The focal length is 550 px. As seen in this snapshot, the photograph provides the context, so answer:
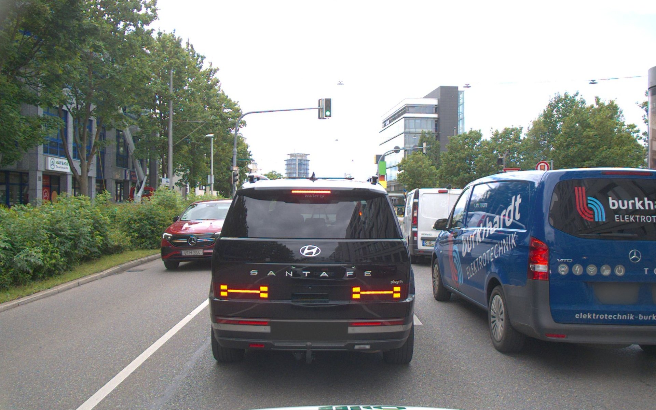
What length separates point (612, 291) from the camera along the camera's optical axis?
501 centimetres

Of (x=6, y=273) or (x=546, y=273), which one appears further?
(x=6, y=273)

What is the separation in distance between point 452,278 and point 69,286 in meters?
7.17

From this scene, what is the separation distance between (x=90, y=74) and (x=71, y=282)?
717 inches

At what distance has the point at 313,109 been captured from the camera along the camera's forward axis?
91.0 feet

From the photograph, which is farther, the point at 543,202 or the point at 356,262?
the point at 543,202

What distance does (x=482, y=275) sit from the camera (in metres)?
6.50

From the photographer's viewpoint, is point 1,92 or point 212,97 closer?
point 1,92

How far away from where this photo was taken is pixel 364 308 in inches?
171

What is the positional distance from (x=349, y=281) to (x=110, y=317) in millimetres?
4757

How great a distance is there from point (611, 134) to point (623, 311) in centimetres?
4361

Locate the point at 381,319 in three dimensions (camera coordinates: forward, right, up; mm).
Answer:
(4370, 383, -889)

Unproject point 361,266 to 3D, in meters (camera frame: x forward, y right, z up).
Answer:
(4.31, 0.22, -0.48)

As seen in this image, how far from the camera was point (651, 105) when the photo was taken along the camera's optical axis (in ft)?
44.8

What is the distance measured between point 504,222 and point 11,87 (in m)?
18.0

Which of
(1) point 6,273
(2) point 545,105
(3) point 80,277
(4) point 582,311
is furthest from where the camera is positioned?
(2) point 545,105

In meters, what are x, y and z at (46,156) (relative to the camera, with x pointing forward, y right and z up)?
(31.17, -16.20, 2.42)

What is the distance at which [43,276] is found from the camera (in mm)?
10773

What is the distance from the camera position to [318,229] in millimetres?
4301

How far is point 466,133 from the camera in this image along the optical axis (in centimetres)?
6846

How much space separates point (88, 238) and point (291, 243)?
9.53m

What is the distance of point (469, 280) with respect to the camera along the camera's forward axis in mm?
7249

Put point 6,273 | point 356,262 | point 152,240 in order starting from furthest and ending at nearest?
point 152,240, point 6,273, point 356,262
